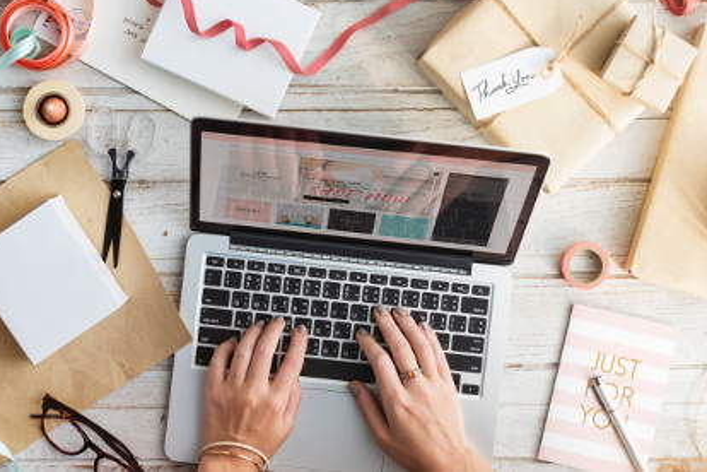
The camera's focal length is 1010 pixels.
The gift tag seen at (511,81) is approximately 4.7cm in width.
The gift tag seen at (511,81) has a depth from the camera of 95.4cm.
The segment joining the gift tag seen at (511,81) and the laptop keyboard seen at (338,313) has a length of 27.5cm.
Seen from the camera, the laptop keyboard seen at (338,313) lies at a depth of 96.8cm.
